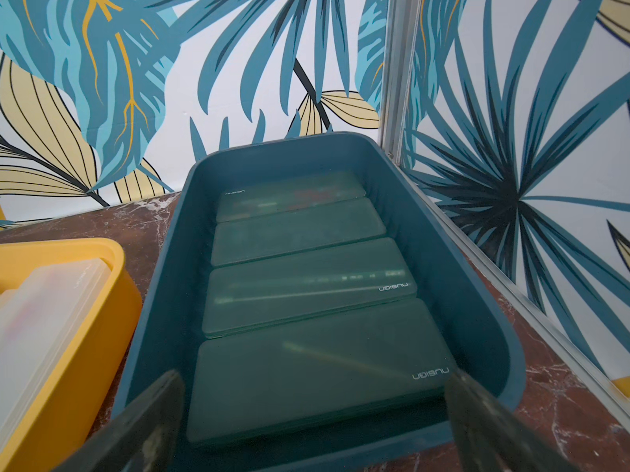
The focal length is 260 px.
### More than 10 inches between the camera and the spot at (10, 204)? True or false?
true

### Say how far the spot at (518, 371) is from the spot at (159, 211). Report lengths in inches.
17.9

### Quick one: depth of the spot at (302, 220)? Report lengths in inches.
12.7

